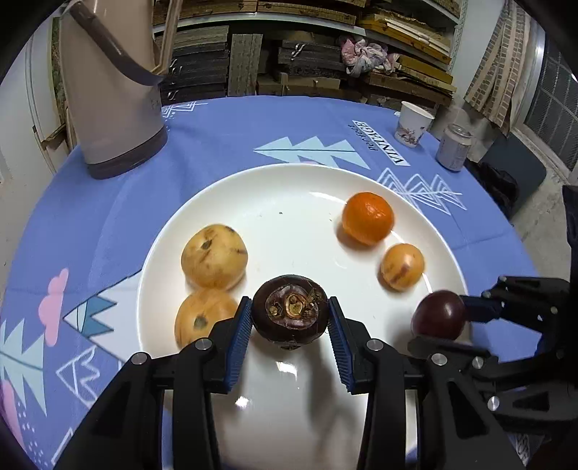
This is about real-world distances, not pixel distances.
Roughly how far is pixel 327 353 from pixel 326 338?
11 mm

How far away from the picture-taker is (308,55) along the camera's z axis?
87.5 cm

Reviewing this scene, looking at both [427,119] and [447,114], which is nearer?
[427,119]

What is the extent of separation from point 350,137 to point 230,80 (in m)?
1.027

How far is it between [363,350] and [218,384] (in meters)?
0.054

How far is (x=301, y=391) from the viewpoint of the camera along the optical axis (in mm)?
123

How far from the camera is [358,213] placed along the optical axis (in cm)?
17.1

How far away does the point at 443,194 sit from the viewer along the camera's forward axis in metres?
0.292

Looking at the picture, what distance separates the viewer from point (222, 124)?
0.333 meters

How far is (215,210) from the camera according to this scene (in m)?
0.184

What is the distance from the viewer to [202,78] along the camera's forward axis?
2.890ft

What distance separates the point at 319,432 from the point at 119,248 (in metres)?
0.236

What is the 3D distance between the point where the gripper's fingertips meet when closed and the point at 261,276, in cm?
4.7

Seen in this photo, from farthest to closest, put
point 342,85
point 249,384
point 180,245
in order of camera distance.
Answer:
point 342,85, point 180,245, point 249,384

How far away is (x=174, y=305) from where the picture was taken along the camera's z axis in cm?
13.6

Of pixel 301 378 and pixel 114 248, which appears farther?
pixel 114 248

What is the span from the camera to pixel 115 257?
0.169 meters

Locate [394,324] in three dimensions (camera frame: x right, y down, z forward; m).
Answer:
(0.084, 0.062, 0.157)

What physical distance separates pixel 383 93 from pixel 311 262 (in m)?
1.384

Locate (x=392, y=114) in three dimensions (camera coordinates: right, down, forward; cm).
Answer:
(29.0, -37.3, 50.1)

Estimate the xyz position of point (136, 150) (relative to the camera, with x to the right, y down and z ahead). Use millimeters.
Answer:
(-225, -141, 245)

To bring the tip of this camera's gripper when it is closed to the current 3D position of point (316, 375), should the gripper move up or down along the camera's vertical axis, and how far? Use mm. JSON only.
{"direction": "down", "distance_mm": 52}

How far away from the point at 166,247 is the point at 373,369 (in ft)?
0.497

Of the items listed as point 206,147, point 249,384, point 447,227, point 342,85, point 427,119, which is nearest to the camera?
point 249,384

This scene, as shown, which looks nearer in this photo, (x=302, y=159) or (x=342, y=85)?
(x=302, y=159)

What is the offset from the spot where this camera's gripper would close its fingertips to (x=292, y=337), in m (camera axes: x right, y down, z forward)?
(0.002, 0.010, -0.028)

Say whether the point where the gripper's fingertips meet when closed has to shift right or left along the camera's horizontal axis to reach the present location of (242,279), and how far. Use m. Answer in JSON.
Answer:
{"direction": "left", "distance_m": 0.036}
